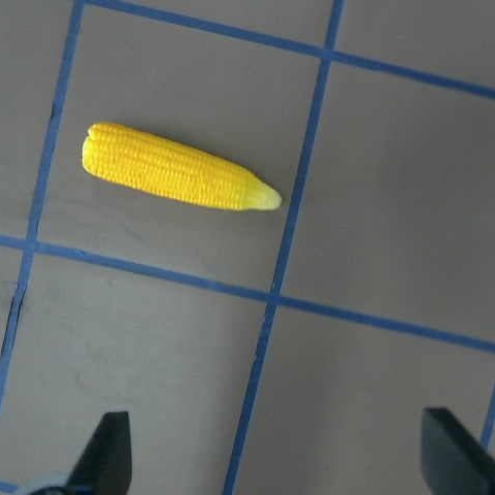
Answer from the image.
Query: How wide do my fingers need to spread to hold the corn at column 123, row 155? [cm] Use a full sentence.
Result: The true width of the corn at column 123, row 155 is 4.9 cm.
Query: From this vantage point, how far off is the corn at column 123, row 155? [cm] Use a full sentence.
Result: The corn at column 123, row 155 is at a depth of 41.6 cm.
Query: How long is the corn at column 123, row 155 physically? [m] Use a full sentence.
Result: Measured along its longest side, the corn at column 123, row 155 is about 0.182 m.
